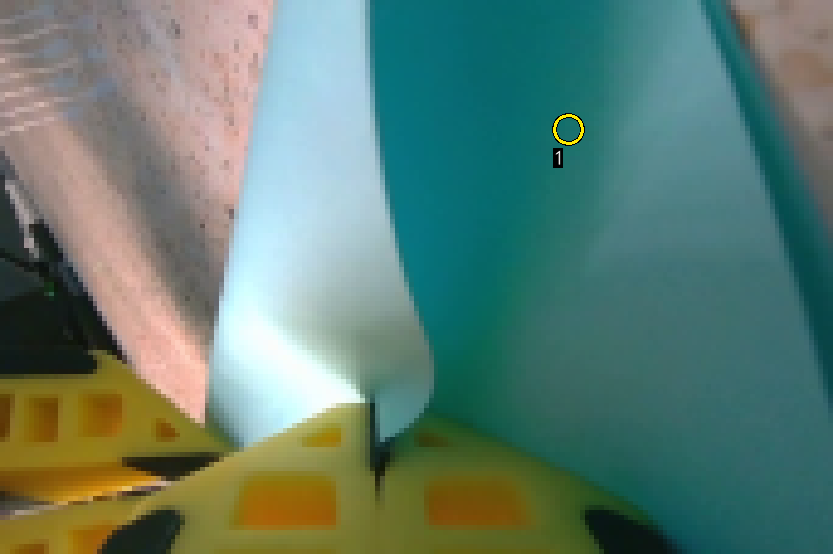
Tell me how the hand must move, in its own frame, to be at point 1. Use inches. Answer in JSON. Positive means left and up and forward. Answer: {"left_in": -0.6, "up_in": 2.1, "forward_in": -0.7}
